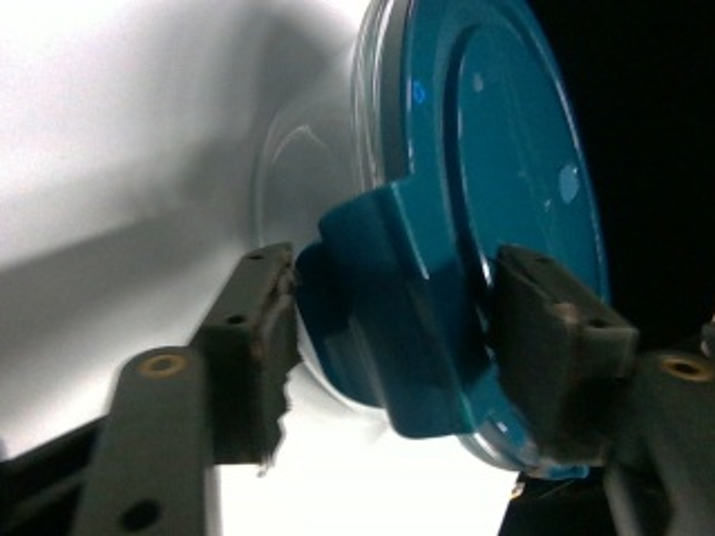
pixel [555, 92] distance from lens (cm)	17.0
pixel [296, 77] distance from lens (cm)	17.0
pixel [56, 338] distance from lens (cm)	9.9
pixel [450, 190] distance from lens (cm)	9.8
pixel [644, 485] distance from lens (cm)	6.2
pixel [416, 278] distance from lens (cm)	8.6
